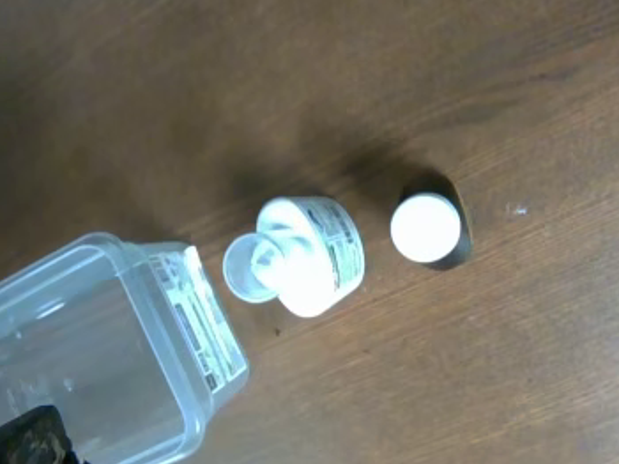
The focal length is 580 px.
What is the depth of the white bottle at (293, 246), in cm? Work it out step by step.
Physical span ≈ 5.6 cm
Endpoints: (293, 199), (293, 312)
Span in pixels = 312 − 199 = 113 px
Depth = focal length × physical span ÷ span in pixels = 580 × 5.6 ÷ 113 = 28.7 cm
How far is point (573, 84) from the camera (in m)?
0.34
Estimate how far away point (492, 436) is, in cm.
36.1
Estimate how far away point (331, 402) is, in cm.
38.7
